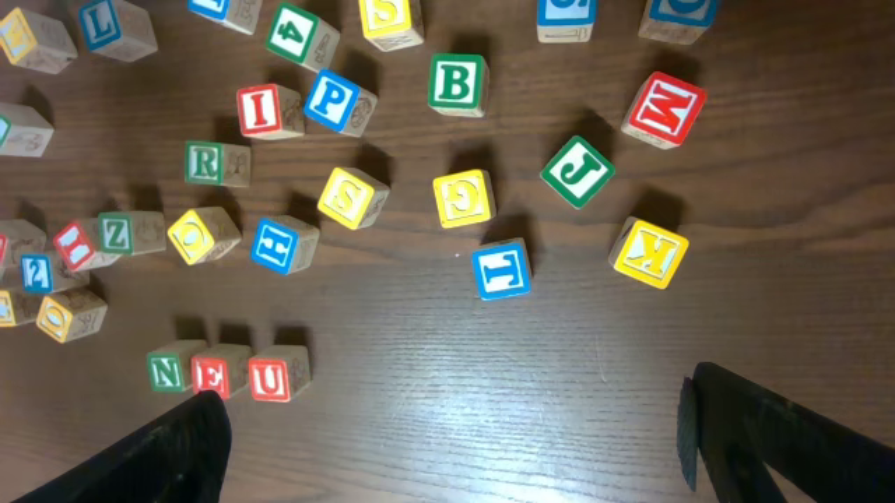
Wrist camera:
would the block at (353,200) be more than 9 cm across nope
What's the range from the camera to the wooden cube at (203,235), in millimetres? 311 mm
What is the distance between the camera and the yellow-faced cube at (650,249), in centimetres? 24.5 cm
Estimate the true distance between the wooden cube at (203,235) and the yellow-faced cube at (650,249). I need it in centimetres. 28.6 cm
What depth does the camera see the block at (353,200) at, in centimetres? 28.2 cm
